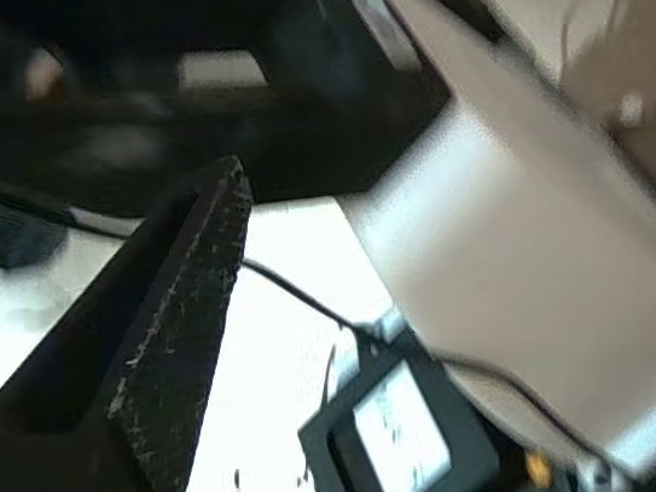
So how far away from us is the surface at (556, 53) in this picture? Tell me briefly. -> The camera sees the surface at (556, 53) at a depth of 1119mm.
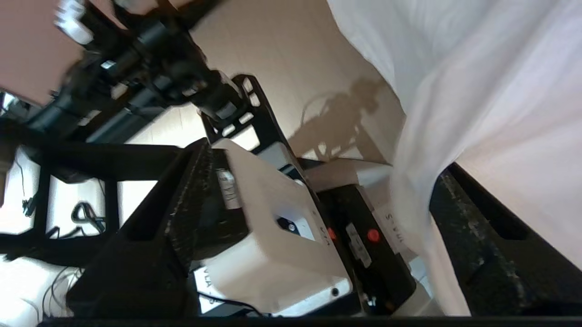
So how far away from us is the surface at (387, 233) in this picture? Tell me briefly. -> The camera sees the surface at (387, 233) at a depth of 666mm.
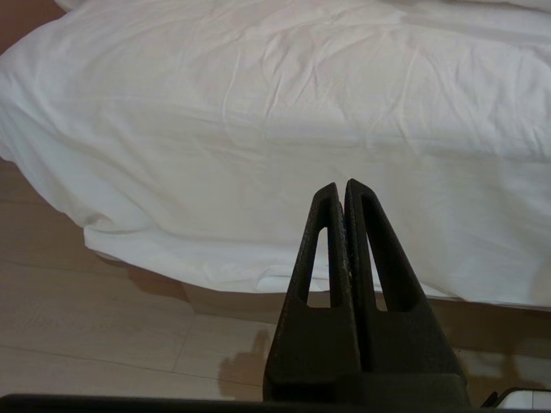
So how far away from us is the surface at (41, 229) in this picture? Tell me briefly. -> The camera sees the surface at (41, 229) at a depth of 1060mm.
